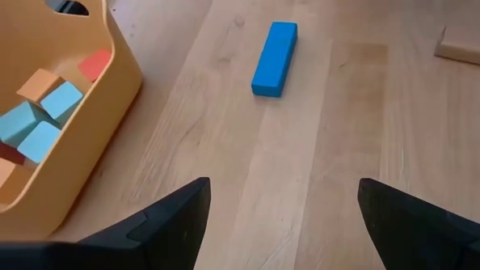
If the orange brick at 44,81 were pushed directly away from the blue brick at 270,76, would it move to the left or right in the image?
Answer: left
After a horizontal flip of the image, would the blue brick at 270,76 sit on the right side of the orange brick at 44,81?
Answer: no
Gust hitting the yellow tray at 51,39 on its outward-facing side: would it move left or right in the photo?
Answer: right
